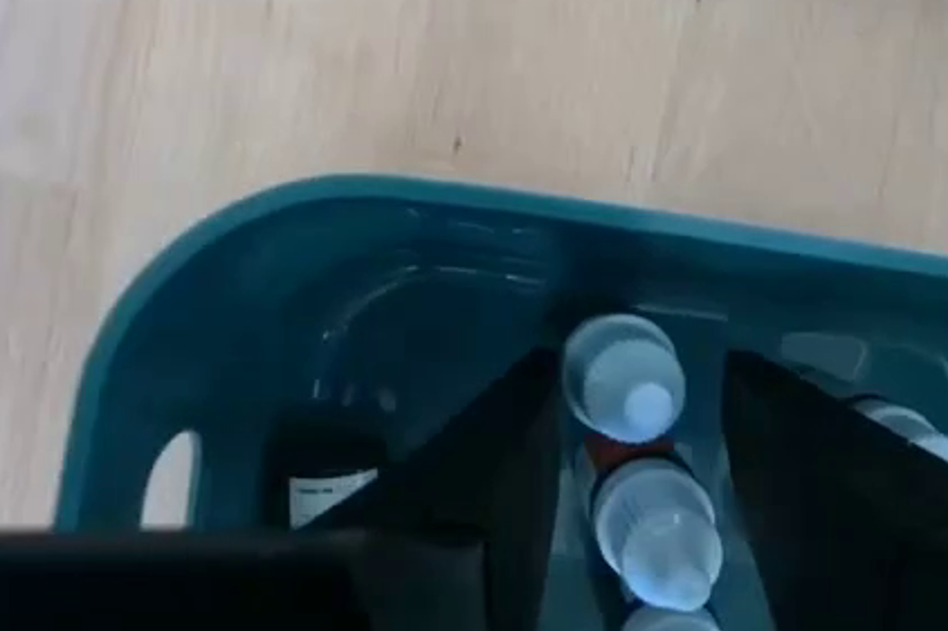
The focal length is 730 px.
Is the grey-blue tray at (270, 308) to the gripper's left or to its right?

left

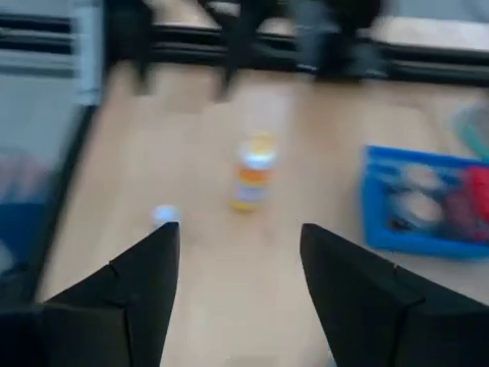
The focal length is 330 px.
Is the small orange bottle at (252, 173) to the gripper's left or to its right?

right

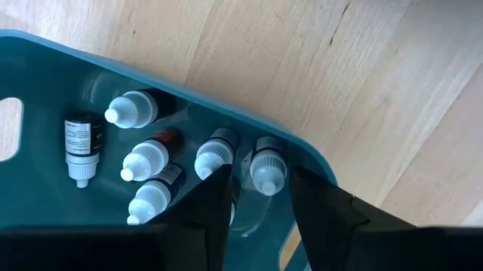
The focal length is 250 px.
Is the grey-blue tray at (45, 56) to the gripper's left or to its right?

left

